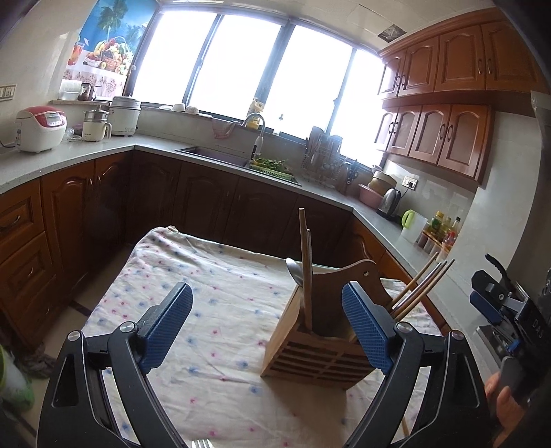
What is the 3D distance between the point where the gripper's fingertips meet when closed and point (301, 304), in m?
0.088

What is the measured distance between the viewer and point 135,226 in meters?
1.270

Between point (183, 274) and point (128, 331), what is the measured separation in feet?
1.063

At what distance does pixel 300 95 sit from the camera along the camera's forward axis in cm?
160.7

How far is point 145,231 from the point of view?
4.228 ft

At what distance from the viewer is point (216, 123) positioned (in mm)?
1503

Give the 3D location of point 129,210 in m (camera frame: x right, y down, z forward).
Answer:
(-0.908, -0.105, 1.221)

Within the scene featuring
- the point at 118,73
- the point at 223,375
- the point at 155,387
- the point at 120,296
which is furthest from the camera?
the point at 118,73

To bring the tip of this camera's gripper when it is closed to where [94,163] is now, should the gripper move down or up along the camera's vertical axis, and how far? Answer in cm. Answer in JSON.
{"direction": "up", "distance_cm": 33.6}

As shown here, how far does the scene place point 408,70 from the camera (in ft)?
3.097

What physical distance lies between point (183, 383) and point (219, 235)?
1.143 meters

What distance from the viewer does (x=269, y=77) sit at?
1.530 metres

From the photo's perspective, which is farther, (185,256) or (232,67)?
(232,67)

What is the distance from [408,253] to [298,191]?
0.686 metres

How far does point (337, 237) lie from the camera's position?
4.282 ft

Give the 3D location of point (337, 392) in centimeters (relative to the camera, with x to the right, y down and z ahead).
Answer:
(10.7, 24.4, 22.9)

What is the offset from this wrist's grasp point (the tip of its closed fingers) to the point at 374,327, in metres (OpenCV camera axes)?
(0.046, 0.008, -0.057)

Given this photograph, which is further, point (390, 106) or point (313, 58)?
point (313, 58)

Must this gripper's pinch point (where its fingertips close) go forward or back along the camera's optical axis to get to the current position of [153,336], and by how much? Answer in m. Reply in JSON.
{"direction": "back", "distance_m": 0.063}

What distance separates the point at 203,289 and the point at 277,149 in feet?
4.774

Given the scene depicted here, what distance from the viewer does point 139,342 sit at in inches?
2.46

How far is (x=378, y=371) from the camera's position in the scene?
27.2cm

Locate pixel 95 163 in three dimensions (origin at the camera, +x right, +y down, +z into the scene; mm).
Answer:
(-822, -303, 757)

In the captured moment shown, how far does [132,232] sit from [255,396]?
1428 millimetres

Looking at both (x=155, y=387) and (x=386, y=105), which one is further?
(x=386, y=105)

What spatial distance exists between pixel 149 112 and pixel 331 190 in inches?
65.05

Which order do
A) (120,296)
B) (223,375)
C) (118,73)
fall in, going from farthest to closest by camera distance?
(118,73), (120,296), (223,375)
